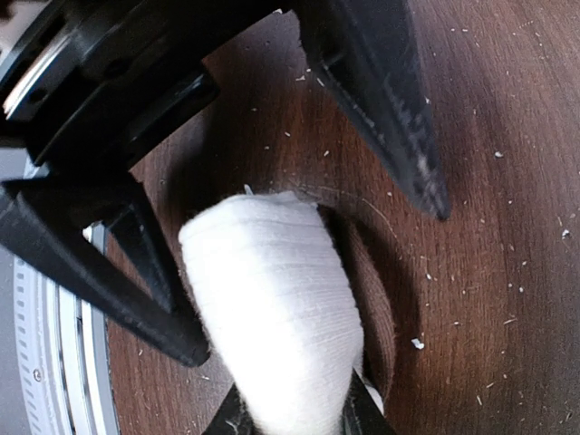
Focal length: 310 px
**Is the spot at pixel column 285, row 323 in excess of 4 inches from the lens?**
no

**Work out how far the spot at pixel column 285, row 323 is from the spot at pixel column 505, row 392. (Unit: inches) Digits only.**
3.4

**How distant is the spot at pixel column 546, row 309 from the spot at pixel column 220, row 277, in inches? Digits only.**
4.2

**How far is the spot at pixel column 196, row 136 from me, looking through this camera, in inches? Digits only.**
5.3

**I'd like the distance from the camera to the spot at pixel column 482, row 102. (Unit: inches) Digits only.**
3.8

